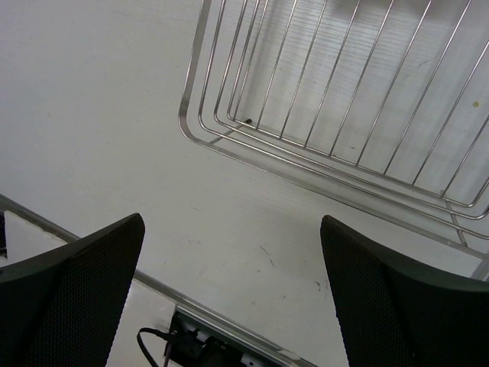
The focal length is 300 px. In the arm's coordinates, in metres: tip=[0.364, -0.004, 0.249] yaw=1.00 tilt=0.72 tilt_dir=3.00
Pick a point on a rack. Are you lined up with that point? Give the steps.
Rack: pixel (355, 99)
Where the gripper would land if lowered vertically: (306, 158)
Error right in the picture ~ 0.051 m
Error up in the picture ~ 0.069 m
Picture right, in the arm's axes = (cos(yaw), sin(yaw)) = (cos(1.00), sin(1.00)) = (0.540, 0.841)
Picture up, in the arm's axes = (-sin(yaw), cos(yaw)) = (-0.841, 0.540)
Move = error right * picture right + error up * picture up = 0.051 * (0.540, 0.841) + 0.069 * (-0.841, 0.540) = (-0.030, 0.080) m
New position = tip + move = (0.364, -0.004) + (-0.030, 0.080) = (0.334, 0.076) m
Distance to move = sqrt((-0.030)**2 + 0.080**2) = 0.085 m
Lined up (within 0.02 m)? 0.085 >= 0.02, so no
